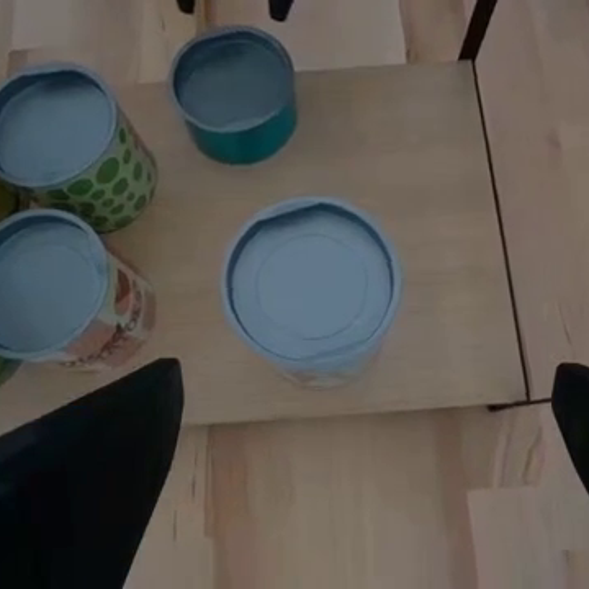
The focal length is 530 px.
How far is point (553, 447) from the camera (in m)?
0.30
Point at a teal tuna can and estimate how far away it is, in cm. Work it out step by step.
Position in the image: (233, 76)
Endpoints: (172, 94), (293, 94)
Span in pixels = 293 - 172 = 121 px
Physical span ≈ 6.1 cm
Distance from the camera = focal length · physical span / span in pixels = 530 · 6.1 / 121 = 26.7 cm
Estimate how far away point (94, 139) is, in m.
0.24
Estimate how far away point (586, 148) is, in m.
0.34
